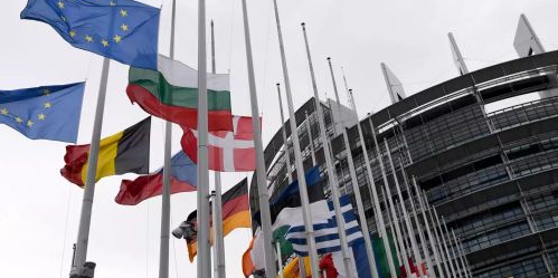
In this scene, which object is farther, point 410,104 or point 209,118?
point 410,104

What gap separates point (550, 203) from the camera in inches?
2043

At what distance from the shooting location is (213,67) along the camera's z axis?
16.5 meters

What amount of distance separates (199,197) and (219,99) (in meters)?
4.20

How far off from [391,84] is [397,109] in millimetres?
11307

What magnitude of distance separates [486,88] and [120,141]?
53570 millimetres

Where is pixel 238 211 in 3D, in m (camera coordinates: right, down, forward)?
(-1.37, 2.47, 18.44)

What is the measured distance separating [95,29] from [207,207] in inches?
223

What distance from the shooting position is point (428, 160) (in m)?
55.7

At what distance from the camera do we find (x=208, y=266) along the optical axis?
10.3 meters

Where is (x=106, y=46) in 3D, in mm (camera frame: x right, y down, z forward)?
(-4182, -2253, 13179)

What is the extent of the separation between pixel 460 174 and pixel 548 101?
1246 cm

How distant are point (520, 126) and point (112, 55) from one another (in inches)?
1950

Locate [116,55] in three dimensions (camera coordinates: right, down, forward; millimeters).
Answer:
(-3945, -2040, 13203)

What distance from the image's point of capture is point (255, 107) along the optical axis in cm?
1416

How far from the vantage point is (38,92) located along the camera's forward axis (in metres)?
13.8

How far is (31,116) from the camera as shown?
13.6 m

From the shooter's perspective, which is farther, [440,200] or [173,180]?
[440,200]

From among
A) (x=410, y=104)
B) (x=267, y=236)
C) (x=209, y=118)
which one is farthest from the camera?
(x=410, y=104)

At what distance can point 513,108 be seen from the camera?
58933 mm

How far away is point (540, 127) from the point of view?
177 feet

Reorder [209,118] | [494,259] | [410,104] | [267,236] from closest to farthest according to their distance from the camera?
[267,236], [209,118], [494,259], [410,104]

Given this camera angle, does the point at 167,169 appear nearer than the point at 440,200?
Yes
